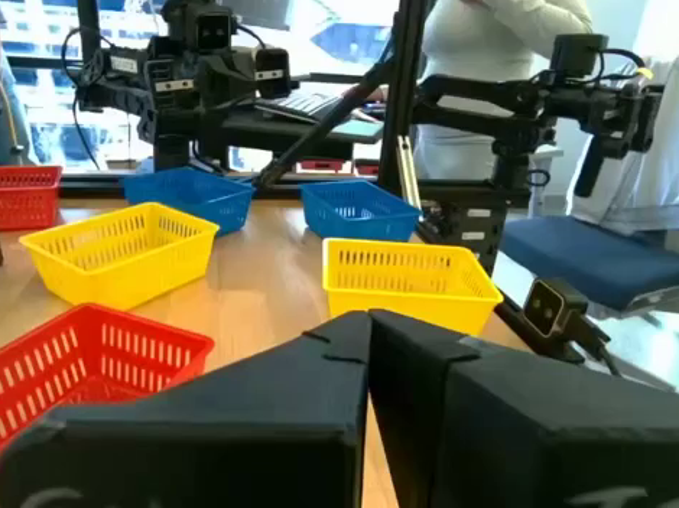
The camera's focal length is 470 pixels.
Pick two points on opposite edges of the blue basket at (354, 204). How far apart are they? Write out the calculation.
Physical span ≈ 15.7 cm
Edges: (305, 207), (419, 213)
Apparent span = sqrt((419 - 305)^2 + (213 - 207)^2) = 114 px
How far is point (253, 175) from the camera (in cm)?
80.5
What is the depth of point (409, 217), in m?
0.600
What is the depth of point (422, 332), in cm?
8.2
